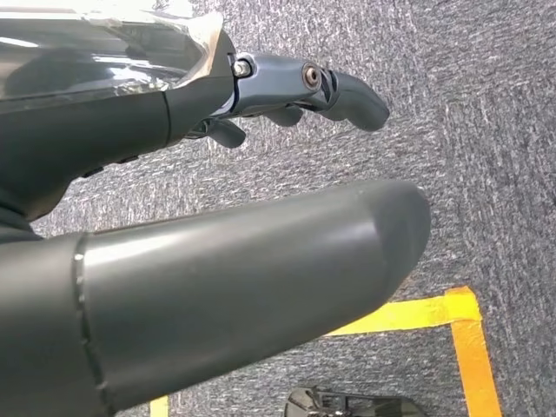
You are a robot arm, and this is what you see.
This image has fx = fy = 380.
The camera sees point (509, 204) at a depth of 29 cm.
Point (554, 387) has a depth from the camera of 25 cm.
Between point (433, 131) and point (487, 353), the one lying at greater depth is point (433, 131).
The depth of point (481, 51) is 32 cm.
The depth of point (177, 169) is 41 cm.
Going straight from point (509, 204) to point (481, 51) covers 14 cm.
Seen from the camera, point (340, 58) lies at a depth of 37 cm.
